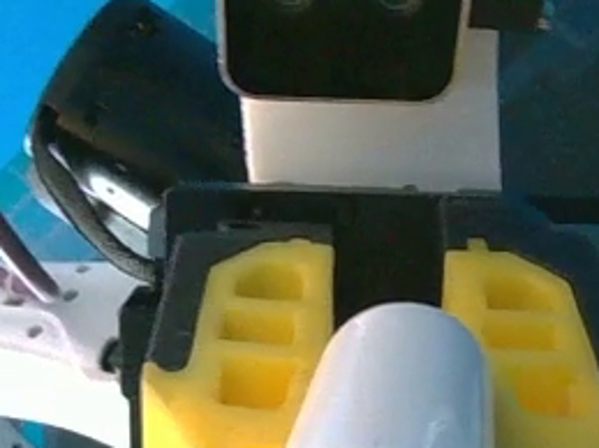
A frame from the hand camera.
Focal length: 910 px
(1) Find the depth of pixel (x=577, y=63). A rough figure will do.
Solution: about 73cm
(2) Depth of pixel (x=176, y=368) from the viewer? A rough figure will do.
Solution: about 12cm
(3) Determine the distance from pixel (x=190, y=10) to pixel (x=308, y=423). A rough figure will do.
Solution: about 66cm
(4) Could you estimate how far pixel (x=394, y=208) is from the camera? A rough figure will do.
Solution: about 17cm
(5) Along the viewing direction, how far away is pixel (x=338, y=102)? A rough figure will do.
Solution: about 16cm
